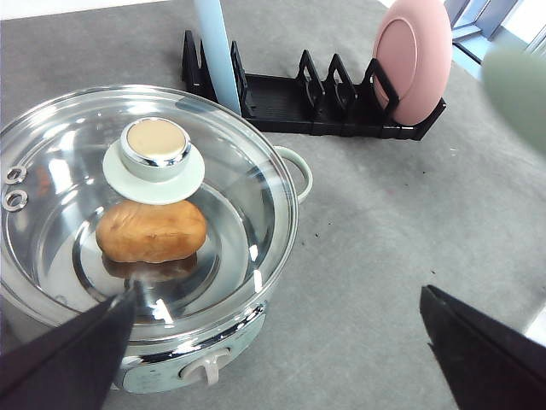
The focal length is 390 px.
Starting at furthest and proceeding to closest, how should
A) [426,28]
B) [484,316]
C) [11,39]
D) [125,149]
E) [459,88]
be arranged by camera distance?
[459,88] > [11,39] > [426,28] > [125,149] > [484,316]

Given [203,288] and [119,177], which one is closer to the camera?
[119,177]

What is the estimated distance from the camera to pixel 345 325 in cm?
44.0

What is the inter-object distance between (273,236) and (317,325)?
0.15 metres

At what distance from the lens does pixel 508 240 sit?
60.0 centimetres

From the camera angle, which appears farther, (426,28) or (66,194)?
(426,28)

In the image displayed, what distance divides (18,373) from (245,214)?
0.35m

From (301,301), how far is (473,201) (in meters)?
0.36

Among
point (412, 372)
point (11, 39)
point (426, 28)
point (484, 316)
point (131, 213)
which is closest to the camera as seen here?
point (484, 316)

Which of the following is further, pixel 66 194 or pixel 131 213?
pixel 66 194

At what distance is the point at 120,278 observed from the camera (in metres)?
0.37

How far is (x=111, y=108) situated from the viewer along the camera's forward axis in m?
0.36

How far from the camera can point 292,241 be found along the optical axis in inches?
12.74

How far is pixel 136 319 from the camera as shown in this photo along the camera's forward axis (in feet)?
1.15

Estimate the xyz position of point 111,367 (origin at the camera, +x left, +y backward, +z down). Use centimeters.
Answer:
(4.2, -9.5, 4.0)

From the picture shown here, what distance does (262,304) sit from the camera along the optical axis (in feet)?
1.00

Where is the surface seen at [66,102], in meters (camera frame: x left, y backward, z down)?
(0.187, -0.336, -0.088)

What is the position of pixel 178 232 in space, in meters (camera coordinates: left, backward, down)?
(0.093, -0.343, 0.025)

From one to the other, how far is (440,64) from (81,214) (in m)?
0.47

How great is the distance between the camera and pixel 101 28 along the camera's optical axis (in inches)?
24.89

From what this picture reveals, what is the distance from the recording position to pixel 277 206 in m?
0.35

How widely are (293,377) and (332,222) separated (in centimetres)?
20.7

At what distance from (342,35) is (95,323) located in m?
0.87
